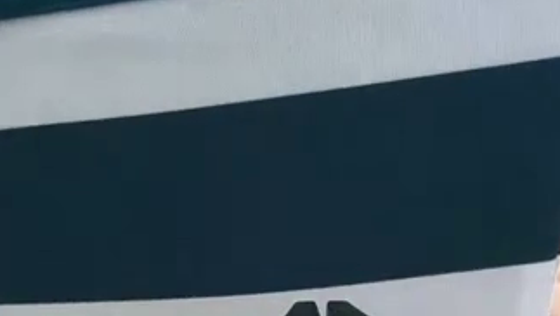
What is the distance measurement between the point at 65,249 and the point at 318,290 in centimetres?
8.4

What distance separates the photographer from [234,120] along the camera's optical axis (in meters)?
0.157

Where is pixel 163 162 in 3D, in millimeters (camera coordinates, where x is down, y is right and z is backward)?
(2, -34, -163)

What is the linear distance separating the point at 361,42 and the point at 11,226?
123 millimetres

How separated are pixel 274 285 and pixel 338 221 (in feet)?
0.101

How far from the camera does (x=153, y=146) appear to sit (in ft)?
0.531

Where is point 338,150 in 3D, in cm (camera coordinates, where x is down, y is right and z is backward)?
(-0.2, 1.6, -16.0)

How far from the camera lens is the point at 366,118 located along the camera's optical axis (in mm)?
156

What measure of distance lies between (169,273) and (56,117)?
0.195ft

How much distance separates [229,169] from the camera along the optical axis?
0.536 ft

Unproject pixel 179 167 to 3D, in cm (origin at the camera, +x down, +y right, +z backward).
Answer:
(0.3, -2.9, -16.4)

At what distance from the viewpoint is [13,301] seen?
0.193 m

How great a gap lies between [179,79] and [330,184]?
0.169 ft

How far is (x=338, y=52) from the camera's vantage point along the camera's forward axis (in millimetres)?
150

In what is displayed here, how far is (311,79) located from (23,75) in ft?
0.258

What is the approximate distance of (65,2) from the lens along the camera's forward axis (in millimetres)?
146

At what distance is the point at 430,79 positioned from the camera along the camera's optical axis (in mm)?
153

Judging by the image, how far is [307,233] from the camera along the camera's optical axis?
0.170 meters
